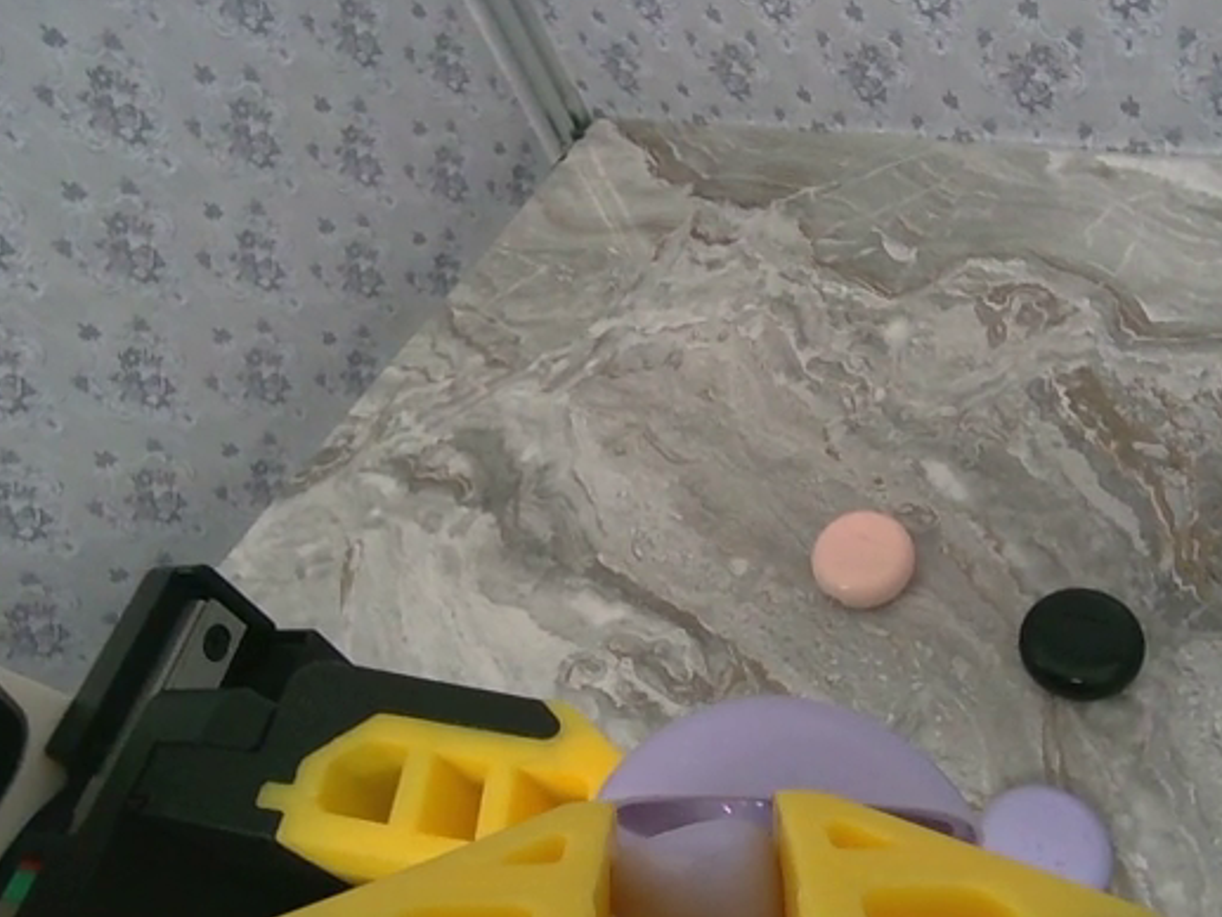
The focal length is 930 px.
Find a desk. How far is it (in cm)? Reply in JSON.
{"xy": [710, 398], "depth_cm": 56.2}
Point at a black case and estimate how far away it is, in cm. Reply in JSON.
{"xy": [1083, 644], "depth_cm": 38.0}
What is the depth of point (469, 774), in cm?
14.1
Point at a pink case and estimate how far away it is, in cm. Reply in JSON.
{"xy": [866, 556], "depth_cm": 44.2}
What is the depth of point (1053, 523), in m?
0.436
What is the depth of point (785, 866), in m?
0.081
